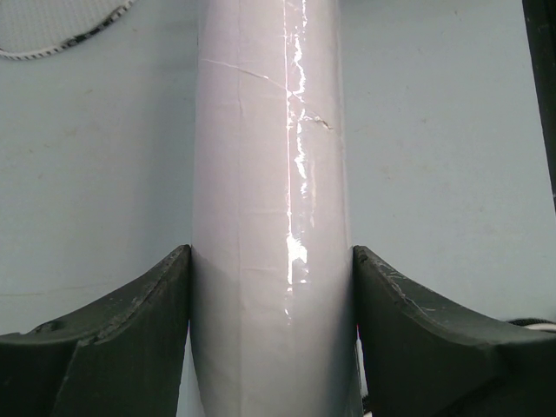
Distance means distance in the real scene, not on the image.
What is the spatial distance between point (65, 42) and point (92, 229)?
0.24 metres

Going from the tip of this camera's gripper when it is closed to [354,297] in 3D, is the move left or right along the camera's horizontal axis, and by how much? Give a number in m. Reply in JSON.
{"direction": "right", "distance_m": 0.028}

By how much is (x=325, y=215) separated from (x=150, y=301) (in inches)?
2.34

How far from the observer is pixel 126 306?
0.09 metres

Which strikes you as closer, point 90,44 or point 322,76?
point 322,76

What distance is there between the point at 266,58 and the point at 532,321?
0.24 m

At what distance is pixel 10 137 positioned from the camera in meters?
0.41

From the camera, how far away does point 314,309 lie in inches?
4.47

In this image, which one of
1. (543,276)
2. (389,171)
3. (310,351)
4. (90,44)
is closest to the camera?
(310,351)

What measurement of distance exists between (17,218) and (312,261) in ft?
1.21

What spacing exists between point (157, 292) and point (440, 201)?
0.25 meters

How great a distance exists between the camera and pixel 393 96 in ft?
1.07

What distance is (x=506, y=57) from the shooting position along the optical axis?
31.7 centimetres

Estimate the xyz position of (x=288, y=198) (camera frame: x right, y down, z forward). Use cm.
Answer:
(0.3, -0.3, 11.9)

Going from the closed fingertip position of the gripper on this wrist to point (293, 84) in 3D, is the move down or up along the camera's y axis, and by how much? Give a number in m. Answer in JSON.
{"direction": "up", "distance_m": 0.061}

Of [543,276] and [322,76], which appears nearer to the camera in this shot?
[322,76]

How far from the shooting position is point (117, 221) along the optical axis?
342 millimetres

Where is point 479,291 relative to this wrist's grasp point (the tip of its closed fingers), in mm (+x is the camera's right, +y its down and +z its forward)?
(143, 40, 111)

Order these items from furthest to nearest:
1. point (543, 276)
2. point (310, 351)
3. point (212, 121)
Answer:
point (543, 276) → point (212, 121) → point (310, 351)

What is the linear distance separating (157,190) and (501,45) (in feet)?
1.09

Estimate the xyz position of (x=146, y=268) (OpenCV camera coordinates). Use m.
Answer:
(-0.113, 0.051, 0.321)

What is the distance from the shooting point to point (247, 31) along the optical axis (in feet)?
0.43

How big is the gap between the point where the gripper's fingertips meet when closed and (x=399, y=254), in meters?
0.16

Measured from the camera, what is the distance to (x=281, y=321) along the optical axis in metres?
0.11

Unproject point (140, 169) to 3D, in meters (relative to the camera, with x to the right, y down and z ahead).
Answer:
(-0.132, -0.037, 0.357)

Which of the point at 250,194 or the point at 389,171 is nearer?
the point at 250,194

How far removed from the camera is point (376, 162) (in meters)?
0.31
